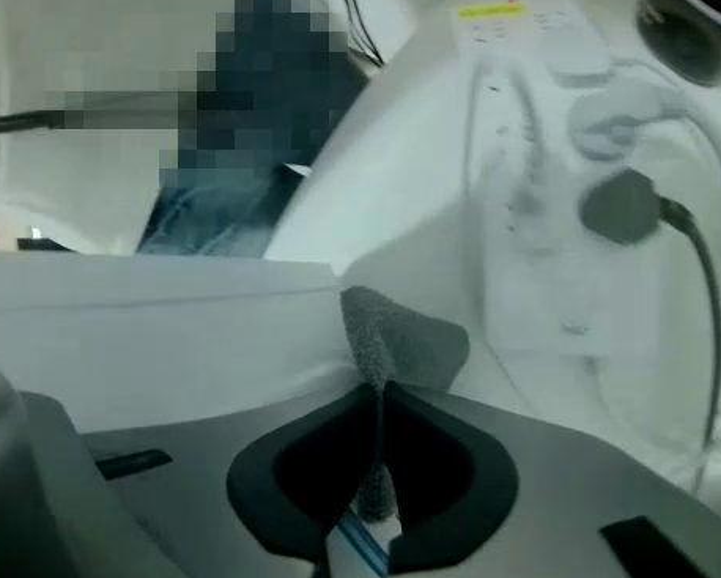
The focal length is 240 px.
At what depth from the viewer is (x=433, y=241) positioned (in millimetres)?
137

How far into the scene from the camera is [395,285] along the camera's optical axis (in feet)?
0.529

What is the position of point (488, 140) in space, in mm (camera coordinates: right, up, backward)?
(67, 77, -101)

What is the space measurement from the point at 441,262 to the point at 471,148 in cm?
6.8

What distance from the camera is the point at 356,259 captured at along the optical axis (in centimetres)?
18.2

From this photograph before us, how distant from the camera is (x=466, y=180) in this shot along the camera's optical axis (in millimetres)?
117

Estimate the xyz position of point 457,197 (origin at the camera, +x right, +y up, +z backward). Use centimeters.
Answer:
(5.5, 5.2, -12.3)

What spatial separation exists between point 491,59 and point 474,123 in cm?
4.2

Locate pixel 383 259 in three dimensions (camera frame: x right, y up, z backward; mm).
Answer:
(16, 21, -165)

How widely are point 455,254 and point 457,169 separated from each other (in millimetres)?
50

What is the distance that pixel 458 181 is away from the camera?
0.396ft

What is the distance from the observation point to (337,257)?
19.5 centimetres

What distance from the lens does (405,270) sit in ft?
0.507

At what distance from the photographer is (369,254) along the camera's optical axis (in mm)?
173

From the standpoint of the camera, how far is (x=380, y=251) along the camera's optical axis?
166mm
